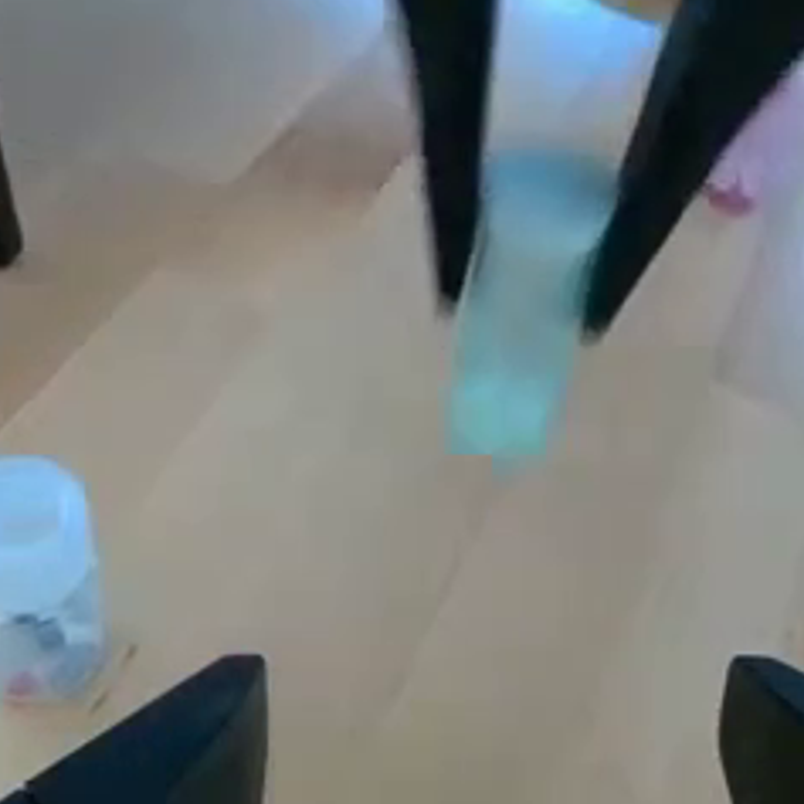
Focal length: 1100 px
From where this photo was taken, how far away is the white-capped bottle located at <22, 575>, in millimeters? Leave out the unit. 235
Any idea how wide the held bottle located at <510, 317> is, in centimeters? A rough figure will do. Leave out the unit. 2
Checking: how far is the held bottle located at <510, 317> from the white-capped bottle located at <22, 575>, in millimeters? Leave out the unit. 117
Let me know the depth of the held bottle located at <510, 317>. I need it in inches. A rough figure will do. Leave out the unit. 8
